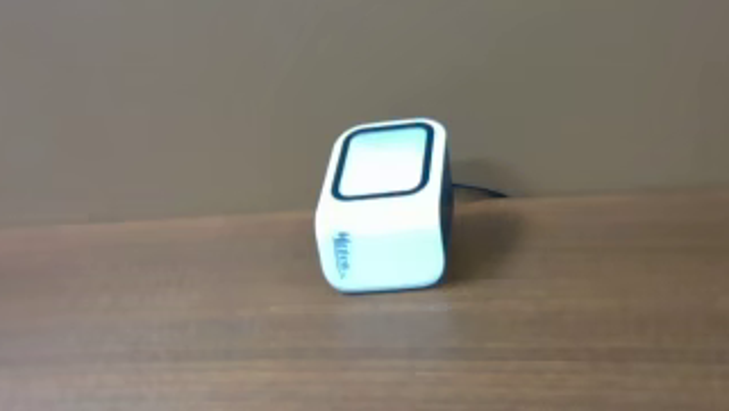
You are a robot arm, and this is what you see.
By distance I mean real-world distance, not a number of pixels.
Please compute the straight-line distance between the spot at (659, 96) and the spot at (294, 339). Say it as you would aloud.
Thirty-four centimetres

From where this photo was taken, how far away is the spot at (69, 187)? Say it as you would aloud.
Seventy-eight centimetres

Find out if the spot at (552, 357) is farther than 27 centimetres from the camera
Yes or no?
Yes

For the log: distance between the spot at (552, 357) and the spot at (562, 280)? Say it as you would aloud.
Nine centimetres

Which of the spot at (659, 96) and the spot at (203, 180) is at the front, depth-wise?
The spot at (659, 96)

